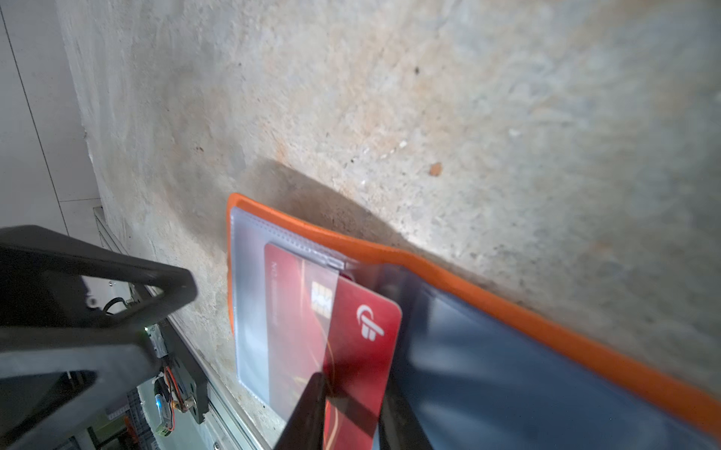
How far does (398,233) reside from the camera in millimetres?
82

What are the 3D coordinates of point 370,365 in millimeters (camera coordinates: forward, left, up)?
(78, -7, -35)

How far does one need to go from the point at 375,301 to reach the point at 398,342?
0.02 meters

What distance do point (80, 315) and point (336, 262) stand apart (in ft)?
0.46

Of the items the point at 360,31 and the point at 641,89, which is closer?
the point at 641,89

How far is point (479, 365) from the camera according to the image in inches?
2.73

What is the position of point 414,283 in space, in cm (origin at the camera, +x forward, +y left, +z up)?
(7.7, -2.0, -1.2)

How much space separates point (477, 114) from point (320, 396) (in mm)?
87

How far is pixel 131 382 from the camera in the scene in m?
0.09

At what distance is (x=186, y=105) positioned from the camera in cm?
15.3

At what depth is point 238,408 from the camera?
0.21m

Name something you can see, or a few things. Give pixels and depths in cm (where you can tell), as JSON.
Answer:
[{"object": "red card", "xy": [362, 331], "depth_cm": 7.7}, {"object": "clear plastic sleeve", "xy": [254, 311]}, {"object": "blue card", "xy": [507, 370], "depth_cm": 6.6}]

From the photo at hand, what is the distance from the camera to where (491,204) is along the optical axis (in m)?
0.06

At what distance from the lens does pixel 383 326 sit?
2.88 inches

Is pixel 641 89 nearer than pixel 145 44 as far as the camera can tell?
Yes

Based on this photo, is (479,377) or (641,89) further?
(479,377)

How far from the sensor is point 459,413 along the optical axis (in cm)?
7.5

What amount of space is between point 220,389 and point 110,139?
28.0 cm
